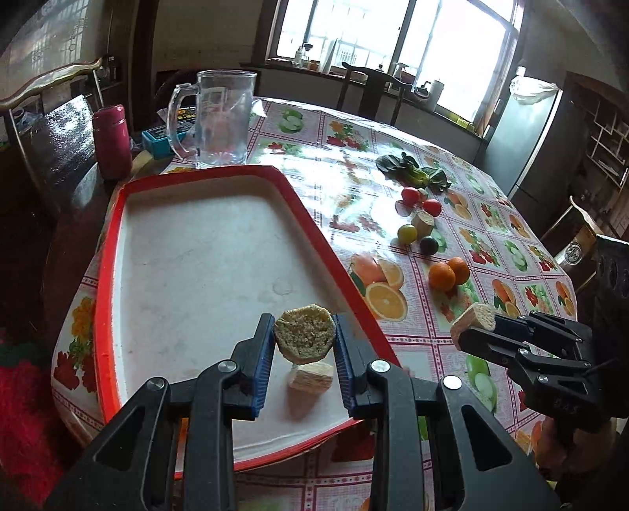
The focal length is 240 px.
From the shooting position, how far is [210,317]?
0.601 feet

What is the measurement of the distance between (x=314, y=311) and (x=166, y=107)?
1926 millimetres

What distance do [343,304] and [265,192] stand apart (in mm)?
178

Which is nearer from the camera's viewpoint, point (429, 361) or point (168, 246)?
point (429, 361)

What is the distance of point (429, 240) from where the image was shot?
289mm

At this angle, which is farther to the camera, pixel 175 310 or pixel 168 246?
pixel 168 246

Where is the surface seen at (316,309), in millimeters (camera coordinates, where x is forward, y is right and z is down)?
(108, 6, 23)

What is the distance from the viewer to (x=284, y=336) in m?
0.102

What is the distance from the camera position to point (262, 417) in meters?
0.140

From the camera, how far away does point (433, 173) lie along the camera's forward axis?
45.7cm

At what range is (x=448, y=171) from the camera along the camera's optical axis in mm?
508

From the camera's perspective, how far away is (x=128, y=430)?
45 millimetres

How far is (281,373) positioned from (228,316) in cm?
6.3

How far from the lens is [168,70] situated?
3.700 ft

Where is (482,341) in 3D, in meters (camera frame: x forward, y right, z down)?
(0.120, 0.119, 0.055)

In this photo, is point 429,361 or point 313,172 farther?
point 313,172

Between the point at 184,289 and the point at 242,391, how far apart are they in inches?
5.80
